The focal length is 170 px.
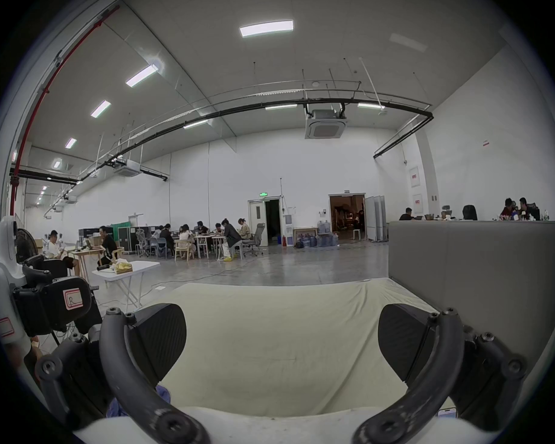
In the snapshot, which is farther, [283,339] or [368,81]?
[368,81]

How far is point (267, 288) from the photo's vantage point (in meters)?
1.424

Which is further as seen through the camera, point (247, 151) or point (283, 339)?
point (247, 151)

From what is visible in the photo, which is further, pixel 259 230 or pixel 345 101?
pixel 259 230

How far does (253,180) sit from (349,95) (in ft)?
17.161

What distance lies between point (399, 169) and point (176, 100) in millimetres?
9597

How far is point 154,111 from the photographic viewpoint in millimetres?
4090

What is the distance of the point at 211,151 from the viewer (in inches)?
302.91

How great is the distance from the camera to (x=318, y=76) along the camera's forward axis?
379.2 centimetres

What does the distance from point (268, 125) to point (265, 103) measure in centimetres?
386.1

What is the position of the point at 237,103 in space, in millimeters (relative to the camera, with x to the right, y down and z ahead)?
(-1445, -4188, 5026)

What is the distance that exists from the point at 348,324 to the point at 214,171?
825.4 centimetres

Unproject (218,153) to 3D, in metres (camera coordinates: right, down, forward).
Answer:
(-2.909, -3.333, 7.656)

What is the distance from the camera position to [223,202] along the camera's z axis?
7626mm

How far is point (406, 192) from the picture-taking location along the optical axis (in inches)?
260.01

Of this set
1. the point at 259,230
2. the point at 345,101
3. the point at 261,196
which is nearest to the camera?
the point at 345,101

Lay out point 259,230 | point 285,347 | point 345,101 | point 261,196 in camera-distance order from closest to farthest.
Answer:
point 285,347 → point 345,101 → point 259,230 → point 261,196

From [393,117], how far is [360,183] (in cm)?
353.2

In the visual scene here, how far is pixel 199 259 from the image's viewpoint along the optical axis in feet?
17.216

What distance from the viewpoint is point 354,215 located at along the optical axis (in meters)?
7.504

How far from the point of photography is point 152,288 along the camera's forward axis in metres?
2.490

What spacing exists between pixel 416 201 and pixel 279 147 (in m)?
6.804

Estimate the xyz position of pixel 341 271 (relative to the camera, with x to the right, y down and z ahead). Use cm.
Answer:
(134.2, 103.1, 334.4)
